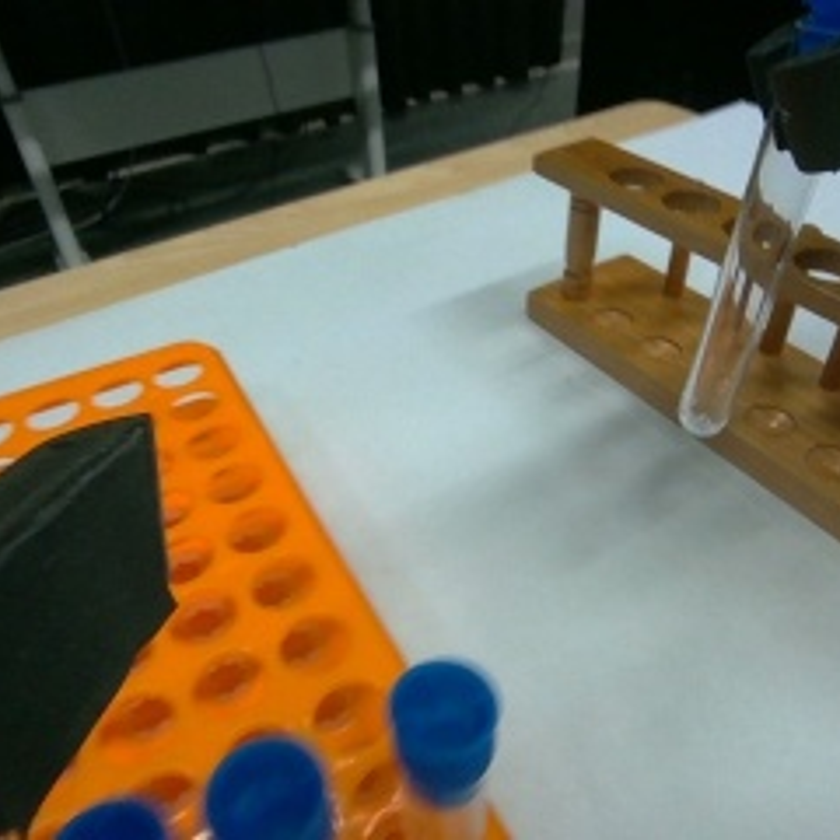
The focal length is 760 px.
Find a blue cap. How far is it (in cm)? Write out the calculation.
Position in the image: (442, 705)
Edges: (397, 738), (495, 726)
Apparent size = sqrt((495 - 397)**2 + (738 - 726)**2) = 99 px
Physical size ~ 1.4 cm
Distance = focal length * physical size / apparent size = 760 * 1.4 / 99 = 10.7 cm
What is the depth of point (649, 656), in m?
0.241
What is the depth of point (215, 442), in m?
0.257
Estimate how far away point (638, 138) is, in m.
0.563
